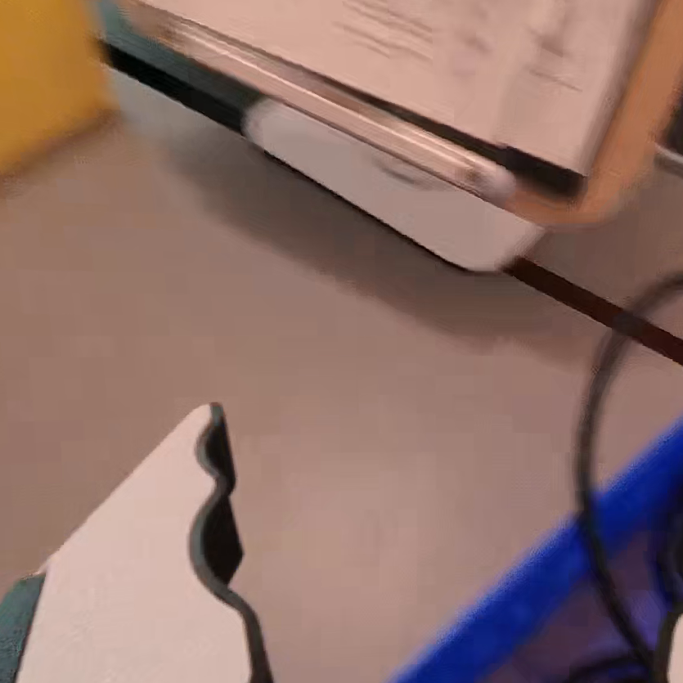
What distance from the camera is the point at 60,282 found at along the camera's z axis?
465 mm

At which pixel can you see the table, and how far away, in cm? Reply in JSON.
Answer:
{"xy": [100, 352], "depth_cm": 42.9}

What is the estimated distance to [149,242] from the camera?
486 millimetres

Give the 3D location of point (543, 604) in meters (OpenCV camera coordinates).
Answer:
(0.093, 0.121, 0.272)

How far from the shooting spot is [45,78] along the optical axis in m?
0.523

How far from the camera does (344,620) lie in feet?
1.033

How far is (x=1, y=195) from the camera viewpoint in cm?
51.6

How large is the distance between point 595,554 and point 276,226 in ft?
1.099

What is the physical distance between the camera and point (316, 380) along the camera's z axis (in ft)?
1.344

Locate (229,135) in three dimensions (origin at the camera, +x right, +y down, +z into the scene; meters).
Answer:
(-0.073, -0.143, 0.555)

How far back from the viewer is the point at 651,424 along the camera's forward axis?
14.82 inches

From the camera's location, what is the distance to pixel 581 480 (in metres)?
0.250
